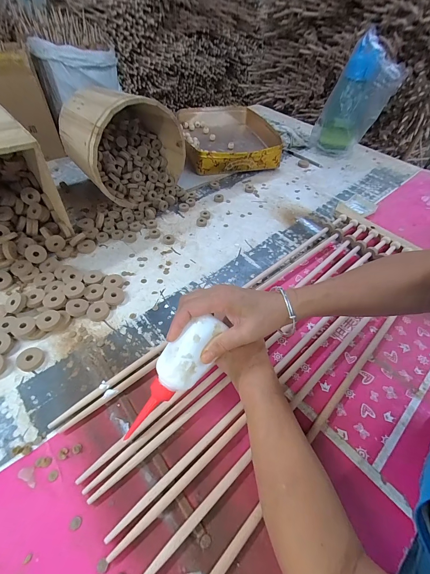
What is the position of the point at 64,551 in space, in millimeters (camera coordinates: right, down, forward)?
(-153, 268, 271)

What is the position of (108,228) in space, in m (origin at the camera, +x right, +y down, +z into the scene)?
(-0.239, -0.132, 0.599)

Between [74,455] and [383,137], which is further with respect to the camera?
[383,137]

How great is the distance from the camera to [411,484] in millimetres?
320

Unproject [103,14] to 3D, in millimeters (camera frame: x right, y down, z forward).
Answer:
(-725, -1768, 1732)

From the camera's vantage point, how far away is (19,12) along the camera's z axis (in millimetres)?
1817

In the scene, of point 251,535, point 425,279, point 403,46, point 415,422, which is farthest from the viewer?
point 403,46

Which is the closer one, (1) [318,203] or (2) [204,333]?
(2) [204,333]

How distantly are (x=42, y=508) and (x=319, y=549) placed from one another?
0.284 metres

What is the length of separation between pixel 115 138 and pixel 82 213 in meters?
0.202

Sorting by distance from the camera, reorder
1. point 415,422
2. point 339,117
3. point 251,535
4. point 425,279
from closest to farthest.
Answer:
point 251,535
point 425,279
point 415,422
point 339,117

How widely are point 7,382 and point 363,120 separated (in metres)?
1.046

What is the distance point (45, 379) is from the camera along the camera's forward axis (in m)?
0.386

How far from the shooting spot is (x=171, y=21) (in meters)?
2.071

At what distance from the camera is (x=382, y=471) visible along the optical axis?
1.083 ft

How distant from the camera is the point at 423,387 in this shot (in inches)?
15.85

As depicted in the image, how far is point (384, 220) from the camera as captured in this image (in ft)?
2.164

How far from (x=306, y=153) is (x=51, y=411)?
96.3 centimetres

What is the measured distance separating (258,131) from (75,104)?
0.582 metres

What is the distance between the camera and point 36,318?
433 millimetres

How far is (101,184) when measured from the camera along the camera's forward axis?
579 millimetres

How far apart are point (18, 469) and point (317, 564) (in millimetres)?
328
